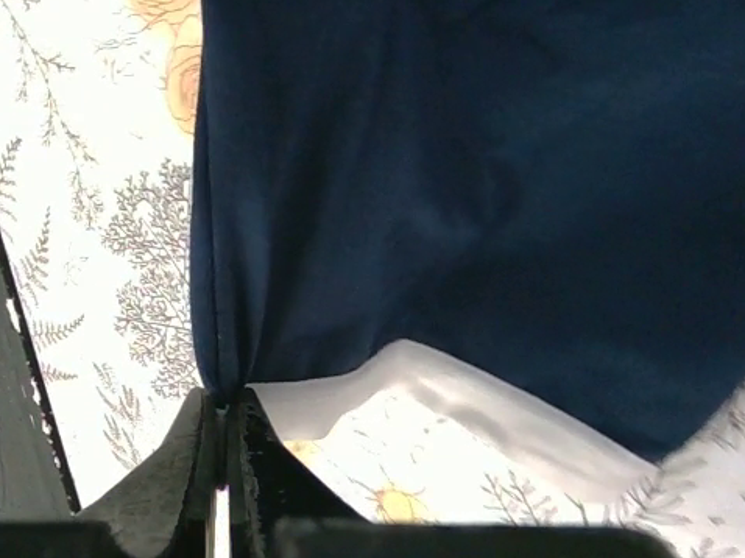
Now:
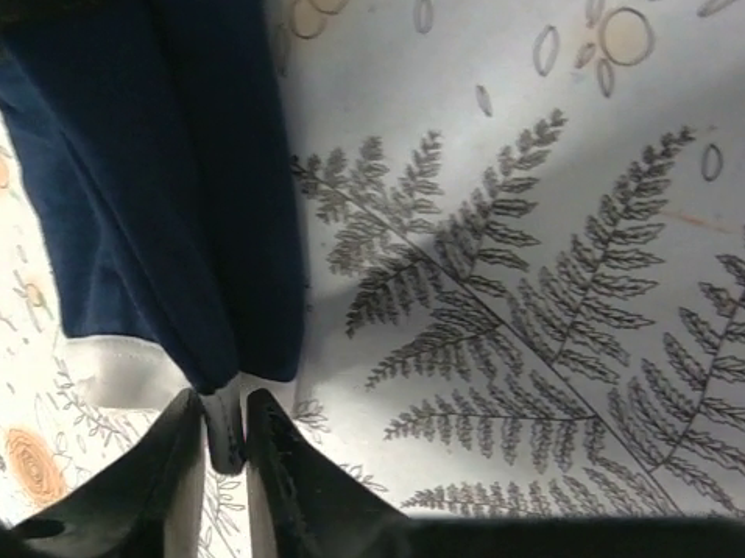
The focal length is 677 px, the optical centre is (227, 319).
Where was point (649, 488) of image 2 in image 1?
out of view
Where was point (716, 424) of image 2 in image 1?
out of view
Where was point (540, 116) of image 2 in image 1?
out of view
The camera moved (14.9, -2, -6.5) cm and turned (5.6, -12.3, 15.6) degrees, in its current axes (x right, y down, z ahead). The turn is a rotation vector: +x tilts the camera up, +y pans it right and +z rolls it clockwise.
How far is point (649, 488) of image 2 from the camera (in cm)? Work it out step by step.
In image 1: out of view, so can't triangulate
Estimated depth ≈ 11.9 cm
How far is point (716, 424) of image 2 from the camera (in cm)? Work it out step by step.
In image 1: out of view, so can't triangulate
Estimated depth ≈ 10.9 cm
